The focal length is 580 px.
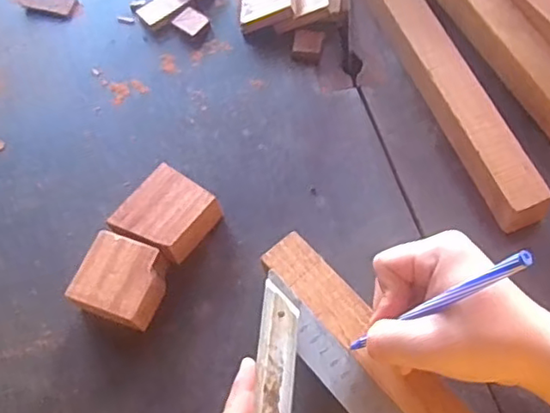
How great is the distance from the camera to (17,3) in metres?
0.598

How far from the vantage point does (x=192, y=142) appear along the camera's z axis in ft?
1.626

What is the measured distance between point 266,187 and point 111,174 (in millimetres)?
130

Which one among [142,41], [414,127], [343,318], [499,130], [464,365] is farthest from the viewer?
[142,41]

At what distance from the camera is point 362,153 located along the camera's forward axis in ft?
1.556

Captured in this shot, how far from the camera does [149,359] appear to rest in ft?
1.353

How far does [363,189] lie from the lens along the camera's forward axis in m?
0.458

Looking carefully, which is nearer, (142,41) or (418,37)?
(418,37)

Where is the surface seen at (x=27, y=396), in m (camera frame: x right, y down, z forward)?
(-0.172, 0.133, 0.405)

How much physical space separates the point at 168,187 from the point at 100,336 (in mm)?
120

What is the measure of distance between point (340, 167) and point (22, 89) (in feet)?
0.974

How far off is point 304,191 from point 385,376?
0.554 ft

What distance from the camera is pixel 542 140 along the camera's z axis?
45.7cm

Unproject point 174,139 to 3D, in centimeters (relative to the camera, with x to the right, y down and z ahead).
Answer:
(-8.3, -5.5, 50.0)

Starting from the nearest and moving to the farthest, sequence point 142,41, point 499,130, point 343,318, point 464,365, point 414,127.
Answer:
point 464,365, point 343,318, point 499,130, point 414,127, point 142,41

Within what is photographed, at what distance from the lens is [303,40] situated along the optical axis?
1.717 feet

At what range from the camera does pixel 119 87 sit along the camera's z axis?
21.04 inches

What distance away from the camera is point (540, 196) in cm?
40.2

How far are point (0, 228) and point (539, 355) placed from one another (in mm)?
407

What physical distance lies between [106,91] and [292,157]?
0.599ft

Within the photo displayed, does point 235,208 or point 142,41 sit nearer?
point 235,208

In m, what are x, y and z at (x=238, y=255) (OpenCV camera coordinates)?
(-0.027, 0.038, 0.440)

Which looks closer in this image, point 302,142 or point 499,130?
point 499,130
